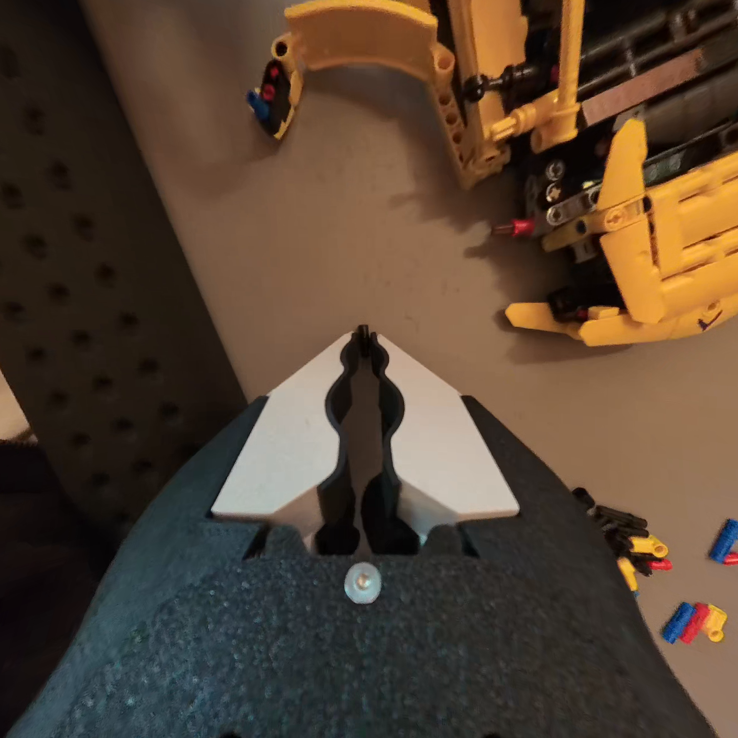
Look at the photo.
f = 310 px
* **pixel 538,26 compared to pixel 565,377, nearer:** pixel 538,26
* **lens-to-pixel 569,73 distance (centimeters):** 8.9
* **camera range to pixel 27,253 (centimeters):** 13.3
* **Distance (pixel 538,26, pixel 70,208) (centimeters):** 18.6
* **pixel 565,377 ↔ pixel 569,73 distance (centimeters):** 11.8
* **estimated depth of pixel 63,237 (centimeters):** 13.1
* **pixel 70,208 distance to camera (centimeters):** 12.9
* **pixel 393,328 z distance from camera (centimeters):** 15.4
